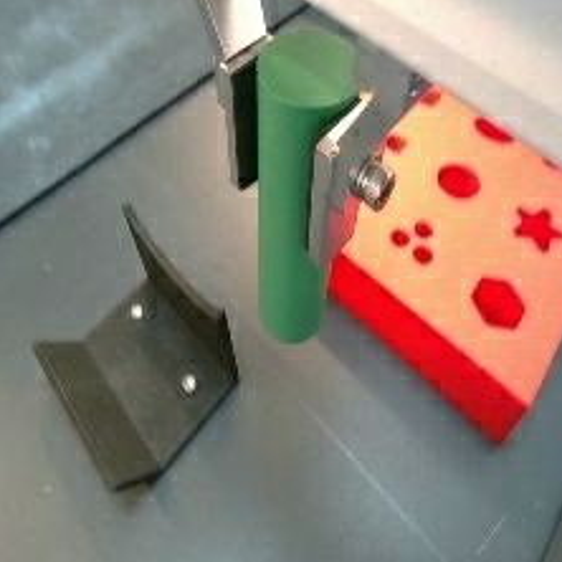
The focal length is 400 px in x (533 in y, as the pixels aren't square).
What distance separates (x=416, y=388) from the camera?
12.11 inches

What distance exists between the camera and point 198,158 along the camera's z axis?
1.475 feet

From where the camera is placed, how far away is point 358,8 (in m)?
0.076

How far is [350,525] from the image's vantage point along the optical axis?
0.265 m

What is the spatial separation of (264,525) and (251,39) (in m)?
0.229

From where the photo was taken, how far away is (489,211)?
322 mm

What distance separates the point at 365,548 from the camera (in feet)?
0.846

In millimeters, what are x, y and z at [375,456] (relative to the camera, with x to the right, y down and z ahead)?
(68, 95, 285)

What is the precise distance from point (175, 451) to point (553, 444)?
0.270m

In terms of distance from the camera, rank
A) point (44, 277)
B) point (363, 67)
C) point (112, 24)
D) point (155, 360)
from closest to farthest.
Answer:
point (363, 67)
point (155, 360)
point (44, 277)
point (112, 24)

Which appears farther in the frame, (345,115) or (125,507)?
(125,507)

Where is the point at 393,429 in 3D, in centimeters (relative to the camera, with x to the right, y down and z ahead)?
(8.3, 8.2, 29.4)

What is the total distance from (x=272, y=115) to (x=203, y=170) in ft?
1.095

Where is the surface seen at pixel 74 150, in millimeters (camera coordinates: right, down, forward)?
(-238, -113, 446)

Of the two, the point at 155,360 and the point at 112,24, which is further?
the point at 112,24

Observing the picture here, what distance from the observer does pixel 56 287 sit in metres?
0.372

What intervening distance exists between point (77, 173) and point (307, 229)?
39.8 cm

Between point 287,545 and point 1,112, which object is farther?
point 1,112

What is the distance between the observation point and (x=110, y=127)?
0.464 metres

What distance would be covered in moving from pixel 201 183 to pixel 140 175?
0.240ft

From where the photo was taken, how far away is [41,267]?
1.264 feet

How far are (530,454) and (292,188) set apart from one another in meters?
0.253

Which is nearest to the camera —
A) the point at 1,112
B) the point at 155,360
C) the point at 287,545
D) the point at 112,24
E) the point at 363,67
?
the point at 363,67
